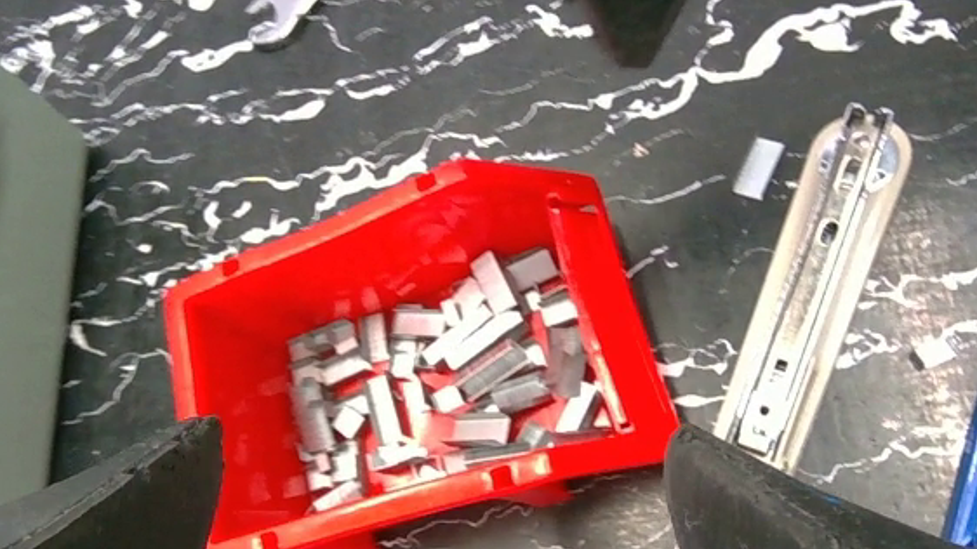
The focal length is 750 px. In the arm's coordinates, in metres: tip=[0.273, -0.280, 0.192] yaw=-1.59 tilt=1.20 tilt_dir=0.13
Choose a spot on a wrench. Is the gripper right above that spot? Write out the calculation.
Wrench: pixel (289, 0)
Where the gripper would land: (600, 507)
Error right in the picture ~ -0.162 m
Error up in the picture ~ 0.292 m
Picture right, in the arm's axes = (cos(yaw), sin(yaw)) = (cos(-1.59), sin(-1.59)) = (-0.019, -1.000)
Picture up, in the arm's axes = (-sin(yaw), cos(yaw)) = (1.000, -0.019)
Move = error right * picture right + error up * picture up = -0.162 * (-0.019, -1.000) + 0.292 * (1.000, -0.019) = (0.295, 0.156) m
Goal = tip + move = (0.273, -0.280) + (0.295, 0.156) = (0.568, -0.124) m
Distance to move = sqrt(0.295**2 + 0.156**2) = 0.334 m
Lined up (within 0.02 m)? 0.334 >= 0.02, so no
